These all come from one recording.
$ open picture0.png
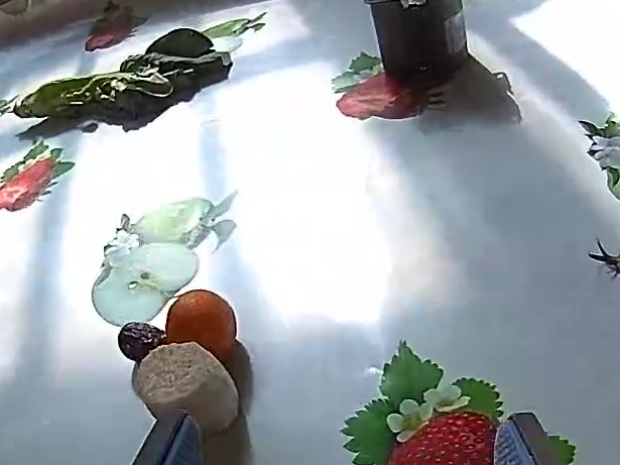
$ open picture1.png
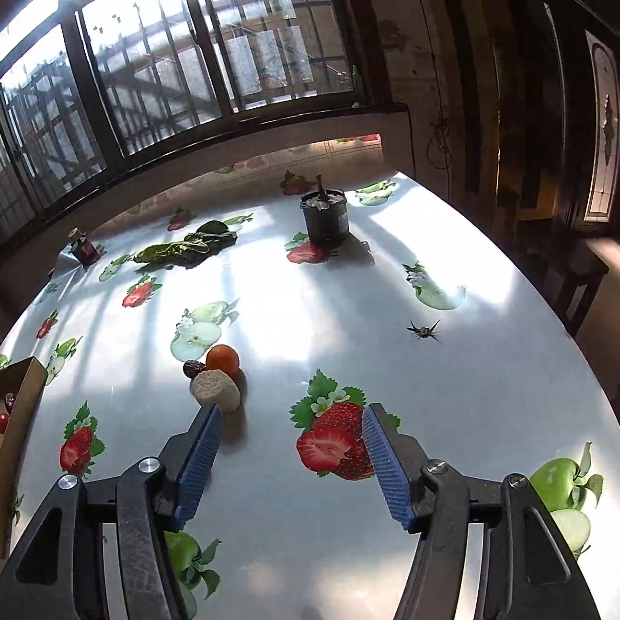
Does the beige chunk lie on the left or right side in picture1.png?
left
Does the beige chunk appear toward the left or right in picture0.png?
left
